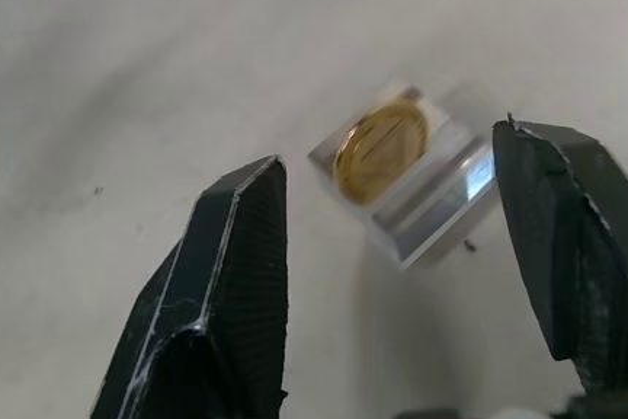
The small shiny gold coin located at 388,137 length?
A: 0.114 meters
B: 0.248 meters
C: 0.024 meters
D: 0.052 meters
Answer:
C
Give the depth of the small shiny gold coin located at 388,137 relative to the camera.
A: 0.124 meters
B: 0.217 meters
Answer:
A
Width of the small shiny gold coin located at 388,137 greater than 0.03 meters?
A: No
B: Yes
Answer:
A
